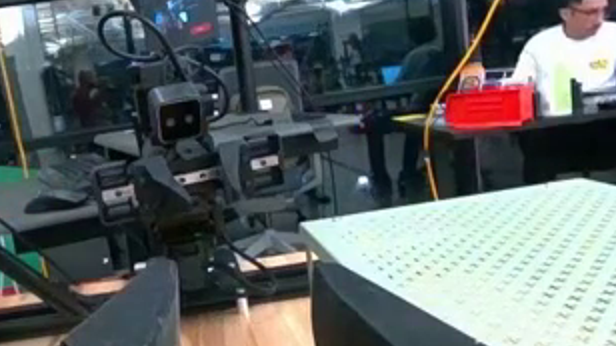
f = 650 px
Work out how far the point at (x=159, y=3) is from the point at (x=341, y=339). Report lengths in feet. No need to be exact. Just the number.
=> 5
